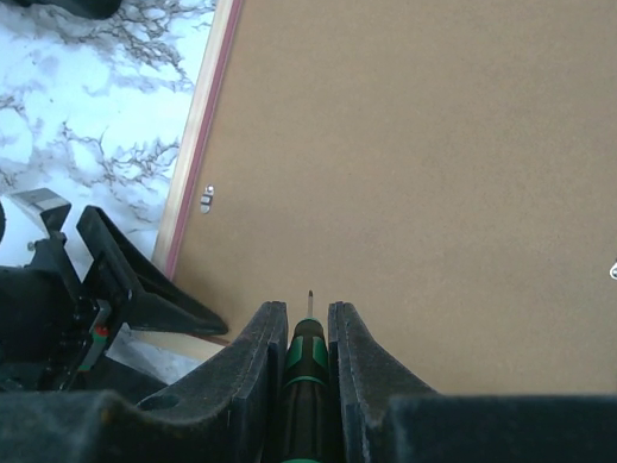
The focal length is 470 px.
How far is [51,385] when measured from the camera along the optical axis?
26.9 cm

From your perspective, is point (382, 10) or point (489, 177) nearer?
point (489, 177)

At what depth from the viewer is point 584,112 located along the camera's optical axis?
27.2 cm

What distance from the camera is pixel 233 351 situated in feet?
0.331

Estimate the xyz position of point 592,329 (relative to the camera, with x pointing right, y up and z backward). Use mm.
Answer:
(159, -54, -249)

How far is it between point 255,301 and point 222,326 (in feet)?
0.093

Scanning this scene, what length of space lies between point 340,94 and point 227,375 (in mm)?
277

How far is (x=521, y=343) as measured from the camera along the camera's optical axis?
25.9 cm

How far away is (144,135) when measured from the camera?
412 millimetres

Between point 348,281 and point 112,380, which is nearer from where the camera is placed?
point 348,281

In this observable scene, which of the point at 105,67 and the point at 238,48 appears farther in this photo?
the point at 105,67

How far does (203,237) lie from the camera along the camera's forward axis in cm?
35.7

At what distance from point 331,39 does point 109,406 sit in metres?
0.345

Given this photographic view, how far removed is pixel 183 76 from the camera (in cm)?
40.7

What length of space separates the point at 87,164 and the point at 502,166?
353 mm

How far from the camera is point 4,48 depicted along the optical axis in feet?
1.681

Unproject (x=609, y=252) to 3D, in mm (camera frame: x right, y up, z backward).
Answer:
(170, -12, -254)

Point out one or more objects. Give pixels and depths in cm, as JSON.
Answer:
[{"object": "black-and-green screwdriver", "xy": [301, 387], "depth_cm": 10.4}]
